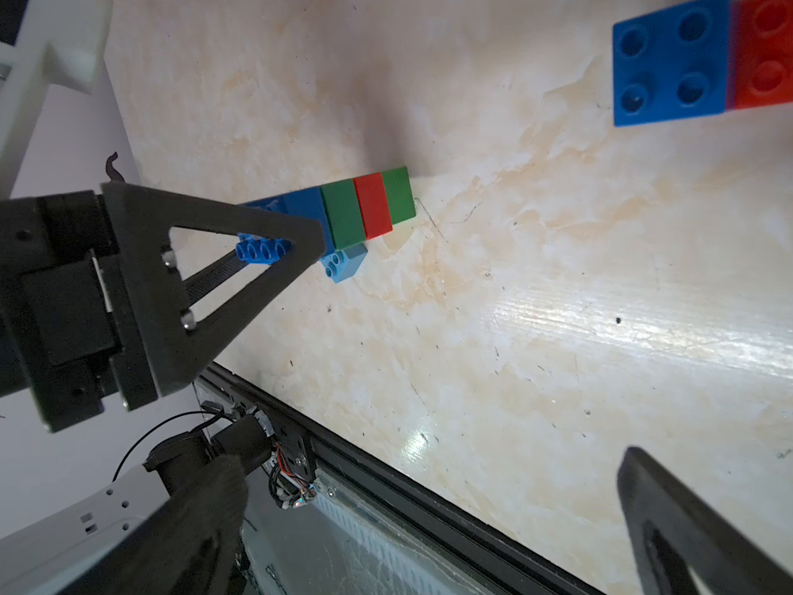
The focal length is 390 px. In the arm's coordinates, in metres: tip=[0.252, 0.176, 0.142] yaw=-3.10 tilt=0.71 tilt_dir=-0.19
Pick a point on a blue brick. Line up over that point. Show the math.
Blue brick: at (671, 46)
Where the gripper would land: (606, 297)
Gap right in the image ≈ 0.019 m
Gap up in the image ≈ 0.098 m
Image right, in the arm's axes = (cos(yaw), sin(yaw)) = (cos(-3.10), sin(-3.10)) = (-0.999, -0.042)
Image up, in the arm's axes = (-sin(yaw), cos(yaw)) = (0.042, -0.999)
Move = gap right × image right + gap up × image up = 0.019 × (-0.999, -0.042) + 0.098 × (0.042, -0.999) = (-0.015, -0.099) m
Goal = tip + move = (0.252, 0.176) + (-0.015, -0.099) = (0.237, 0.077) m
Distance to move = √((-0.015)² + (-0.099)²) = 0.100 m
Lined up before the move (within 0.02 m)? 0.100 ≥ 0.02, so no
